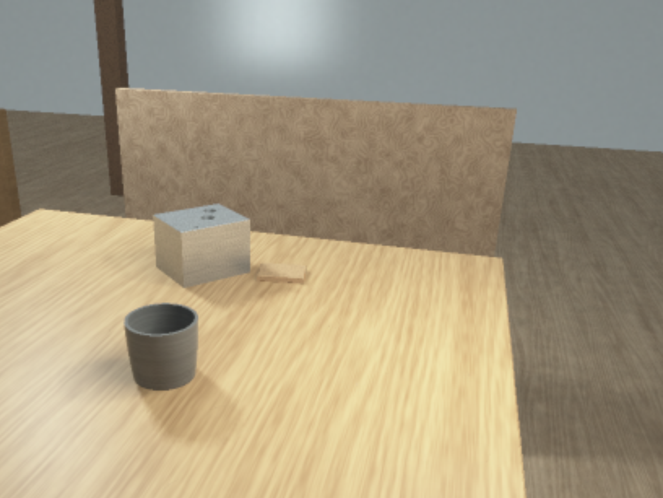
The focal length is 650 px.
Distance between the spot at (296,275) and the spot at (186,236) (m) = 0.16
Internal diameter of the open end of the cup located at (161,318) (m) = 0.07
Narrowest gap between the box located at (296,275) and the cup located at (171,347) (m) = 0.22
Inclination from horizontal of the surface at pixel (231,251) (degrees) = 90
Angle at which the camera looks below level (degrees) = 20
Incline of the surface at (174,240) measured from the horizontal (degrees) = 89
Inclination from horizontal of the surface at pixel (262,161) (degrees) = 90
